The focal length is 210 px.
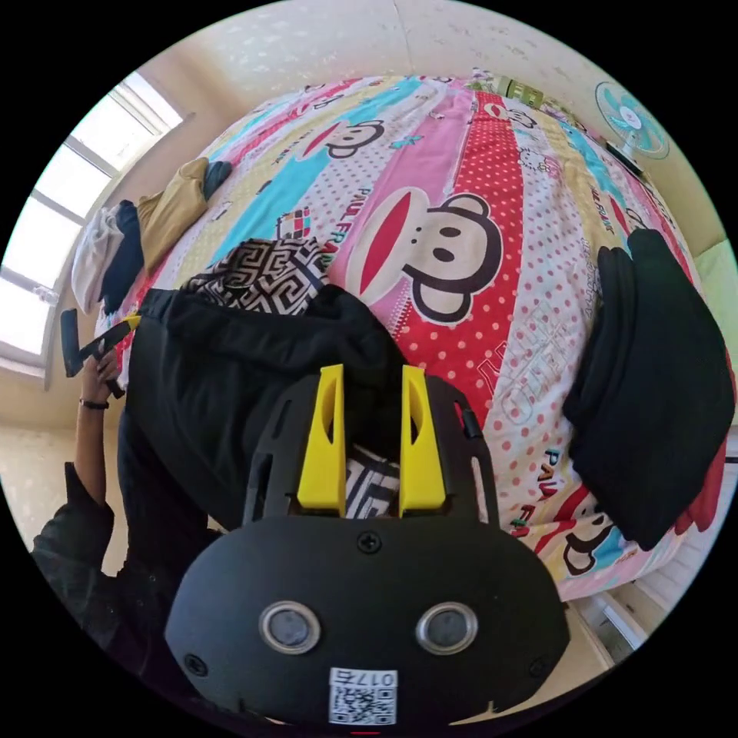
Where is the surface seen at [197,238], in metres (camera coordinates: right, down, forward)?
(-0.354, -0.284, 0.304)

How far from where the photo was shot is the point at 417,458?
0.233 ft

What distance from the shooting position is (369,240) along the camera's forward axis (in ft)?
0.78

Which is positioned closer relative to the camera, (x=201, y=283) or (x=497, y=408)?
(x=497, y=408)

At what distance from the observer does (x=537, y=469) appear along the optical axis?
0.16 m

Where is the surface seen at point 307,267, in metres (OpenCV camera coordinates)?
(-0.072, -0.126, 0.226)

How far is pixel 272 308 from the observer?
228 millimetres

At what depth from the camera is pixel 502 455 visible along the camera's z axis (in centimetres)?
16.3

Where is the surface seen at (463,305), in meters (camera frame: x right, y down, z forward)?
(0.095, -0.071, 0.198)

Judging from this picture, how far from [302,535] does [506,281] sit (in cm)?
26.5

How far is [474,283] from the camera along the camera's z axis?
199mm

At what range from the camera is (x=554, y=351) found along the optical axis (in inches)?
6.83

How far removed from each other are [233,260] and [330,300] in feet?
0.54

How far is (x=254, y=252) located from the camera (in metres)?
0.23

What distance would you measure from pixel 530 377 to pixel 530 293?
95mm

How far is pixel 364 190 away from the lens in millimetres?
252

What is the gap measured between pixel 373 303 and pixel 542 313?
185 mm

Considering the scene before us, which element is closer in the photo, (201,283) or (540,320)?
(540,320)

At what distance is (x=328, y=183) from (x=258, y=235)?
14.3 centimetres

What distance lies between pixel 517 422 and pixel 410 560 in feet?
0.59

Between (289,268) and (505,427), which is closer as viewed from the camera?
(505,427)
